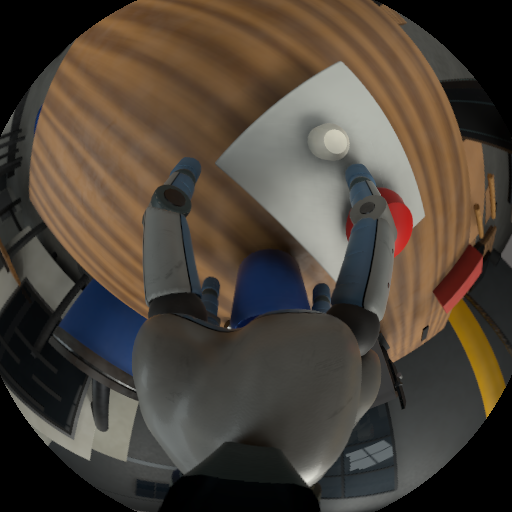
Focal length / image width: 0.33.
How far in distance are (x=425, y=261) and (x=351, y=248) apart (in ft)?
1.129

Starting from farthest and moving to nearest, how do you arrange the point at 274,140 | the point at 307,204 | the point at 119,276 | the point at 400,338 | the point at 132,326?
1. the point at 132,326
2. the point at 400,338
3. the point at 119,276
4. the point at 307,204
5. the point at 274,140

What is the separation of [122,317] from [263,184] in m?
0.951

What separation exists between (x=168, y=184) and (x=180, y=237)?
1.47 inches

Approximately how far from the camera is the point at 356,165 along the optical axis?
98mm

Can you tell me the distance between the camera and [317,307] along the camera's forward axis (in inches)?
6.04

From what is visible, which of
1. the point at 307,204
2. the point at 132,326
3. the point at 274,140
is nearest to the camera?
the point at 274,140

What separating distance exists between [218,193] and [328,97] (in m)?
0.146

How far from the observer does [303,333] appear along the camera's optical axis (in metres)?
0.030

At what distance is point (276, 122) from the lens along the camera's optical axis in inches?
3.68

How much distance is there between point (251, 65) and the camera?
0.093m

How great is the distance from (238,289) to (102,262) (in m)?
0.300

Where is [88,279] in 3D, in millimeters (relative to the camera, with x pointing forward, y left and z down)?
(1351, 2057, 289)

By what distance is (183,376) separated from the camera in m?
0.032

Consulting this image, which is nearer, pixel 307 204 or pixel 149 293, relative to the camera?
pixel 149 293

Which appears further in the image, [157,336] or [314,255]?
[314,255]

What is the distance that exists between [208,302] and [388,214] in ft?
0.516

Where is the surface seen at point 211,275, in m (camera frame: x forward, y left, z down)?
(0.248, 0.067, 0.029)

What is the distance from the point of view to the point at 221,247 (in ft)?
0.719

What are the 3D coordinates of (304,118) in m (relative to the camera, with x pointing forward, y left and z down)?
(0.090, -0.035, -0.098)

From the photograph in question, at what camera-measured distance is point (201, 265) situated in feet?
0.779

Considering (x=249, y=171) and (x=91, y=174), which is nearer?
(x=249, y=171)

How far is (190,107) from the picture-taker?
0.121 m
